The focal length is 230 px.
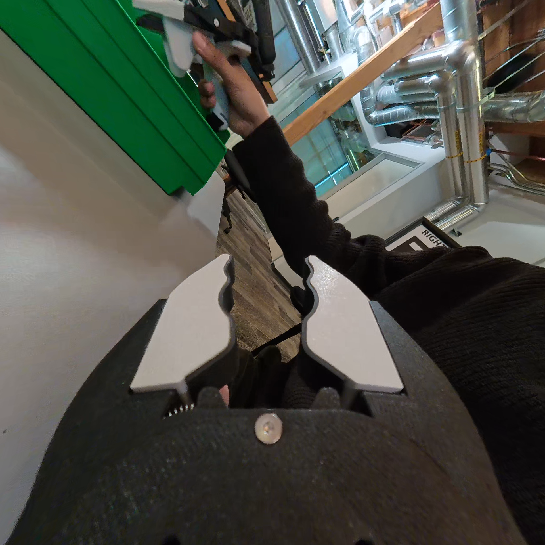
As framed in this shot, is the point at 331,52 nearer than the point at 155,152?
No

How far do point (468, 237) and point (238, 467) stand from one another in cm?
341.6

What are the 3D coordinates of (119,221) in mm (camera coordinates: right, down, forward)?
(-137, -46, 205)

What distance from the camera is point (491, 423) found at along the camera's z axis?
7.37 inches

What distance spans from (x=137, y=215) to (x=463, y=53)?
9.232 feet

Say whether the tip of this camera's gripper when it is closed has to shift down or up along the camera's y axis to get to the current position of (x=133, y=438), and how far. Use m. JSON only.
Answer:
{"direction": "down", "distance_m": 0.046}

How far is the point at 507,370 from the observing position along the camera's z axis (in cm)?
20.5

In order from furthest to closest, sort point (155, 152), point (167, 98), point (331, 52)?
point (331, 52), point (155, 152), point (167, 98)

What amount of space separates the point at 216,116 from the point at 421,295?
403 mm

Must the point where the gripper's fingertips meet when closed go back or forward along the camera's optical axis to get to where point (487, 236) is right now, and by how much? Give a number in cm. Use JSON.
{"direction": "forward", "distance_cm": 232.3}

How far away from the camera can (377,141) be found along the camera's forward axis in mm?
3996

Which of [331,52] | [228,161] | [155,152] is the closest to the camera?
[155,152]

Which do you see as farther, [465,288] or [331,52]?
[331,52]

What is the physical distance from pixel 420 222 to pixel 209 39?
848mm

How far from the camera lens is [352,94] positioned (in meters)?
2.439

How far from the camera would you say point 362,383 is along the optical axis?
0.207 feet

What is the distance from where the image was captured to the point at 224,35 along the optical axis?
28.7 cm

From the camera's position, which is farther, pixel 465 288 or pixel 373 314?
pixel 465 288

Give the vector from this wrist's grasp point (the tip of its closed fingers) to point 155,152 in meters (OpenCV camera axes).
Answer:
(-0.140, -0.137, 0.132)

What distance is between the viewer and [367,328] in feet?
0.262

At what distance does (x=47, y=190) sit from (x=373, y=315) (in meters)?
0.222

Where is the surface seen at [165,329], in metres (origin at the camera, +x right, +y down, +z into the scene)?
(-0.037, 0.020, 0.078)

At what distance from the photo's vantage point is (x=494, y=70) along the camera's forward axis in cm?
241.4

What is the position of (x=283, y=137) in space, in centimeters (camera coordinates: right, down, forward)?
(1.8, -21.5, 36.5)

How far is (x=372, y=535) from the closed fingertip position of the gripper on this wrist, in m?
0.120

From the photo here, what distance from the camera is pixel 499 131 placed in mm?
2409
